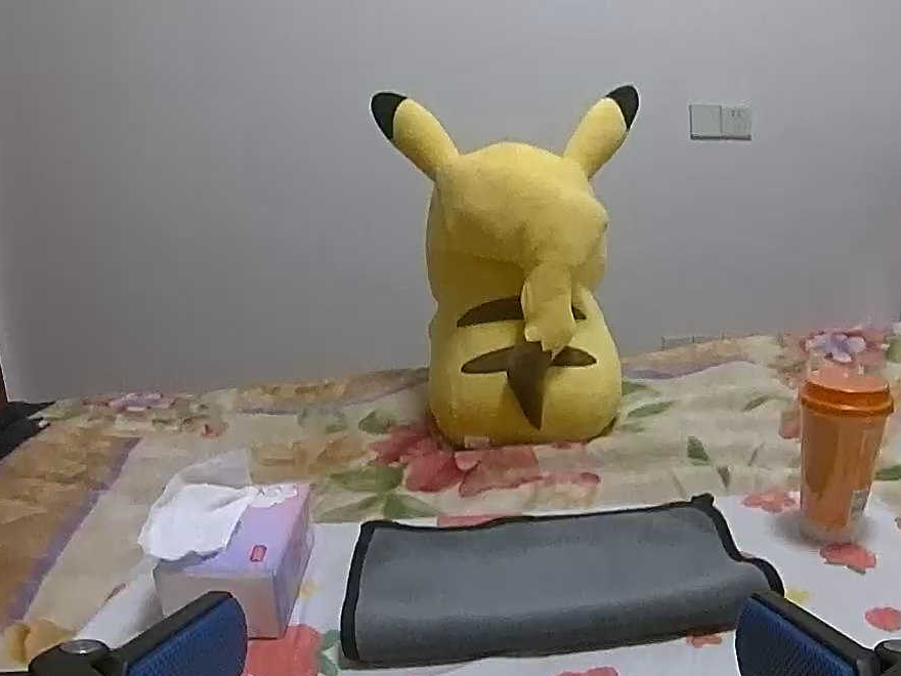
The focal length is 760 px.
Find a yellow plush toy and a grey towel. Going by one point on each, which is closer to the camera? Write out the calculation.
Yellow plush toy: pixel (526, 363), depth ≈ 82.9 cm
Grey towel: pixel (634, 575), depth ≈ 54.3 cm
Compare the depths: 54.3 < 82.9
Closer to the camera: grey towel
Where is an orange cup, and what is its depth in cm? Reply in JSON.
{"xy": [845, 404], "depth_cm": 55.3}
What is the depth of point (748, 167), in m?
1.820
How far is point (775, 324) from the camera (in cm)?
196.5
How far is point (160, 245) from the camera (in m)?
1.735
